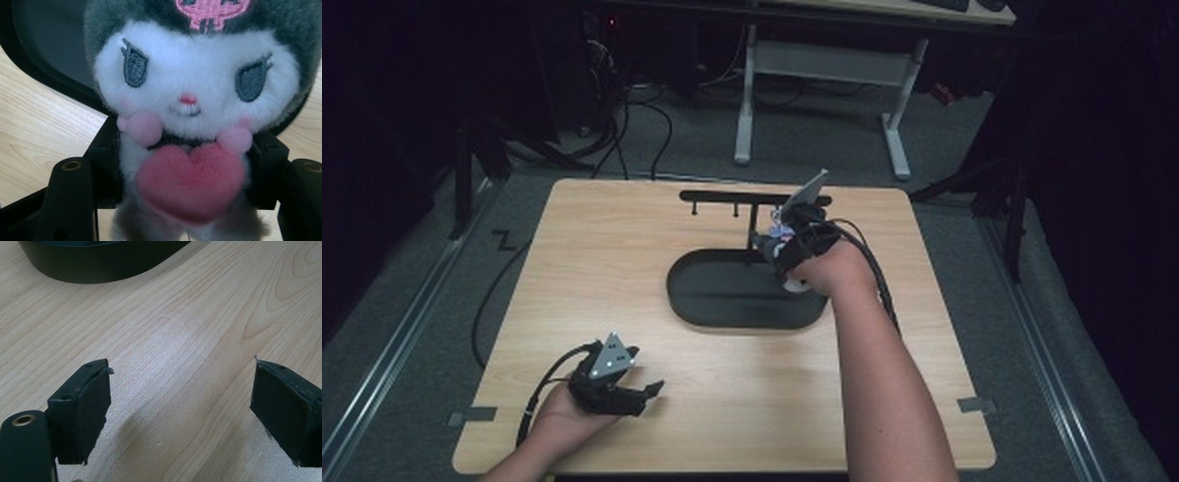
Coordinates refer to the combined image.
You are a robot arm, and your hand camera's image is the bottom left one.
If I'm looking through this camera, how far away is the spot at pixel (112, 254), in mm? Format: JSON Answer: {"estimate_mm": 156}
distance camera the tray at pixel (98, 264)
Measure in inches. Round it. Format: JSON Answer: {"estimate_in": 6}
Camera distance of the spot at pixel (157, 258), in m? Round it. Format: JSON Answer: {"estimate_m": 0.18}
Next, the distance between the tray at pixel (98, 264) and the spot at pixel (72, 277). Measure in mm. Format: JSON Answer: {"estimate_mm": 26}
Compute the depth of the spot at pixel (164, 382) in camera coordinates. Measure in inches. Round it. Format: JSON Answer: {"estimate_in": 5}
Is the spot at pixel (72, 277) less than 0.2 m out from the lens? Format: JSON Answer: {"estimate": true}
